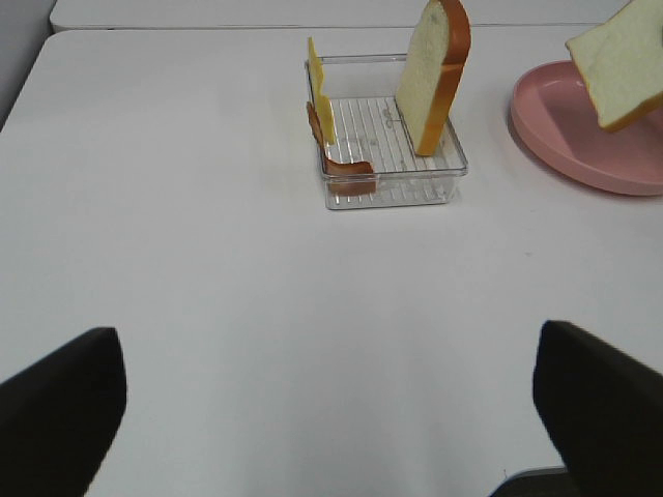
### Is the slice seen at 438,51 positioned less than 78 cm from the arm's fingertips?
Yes

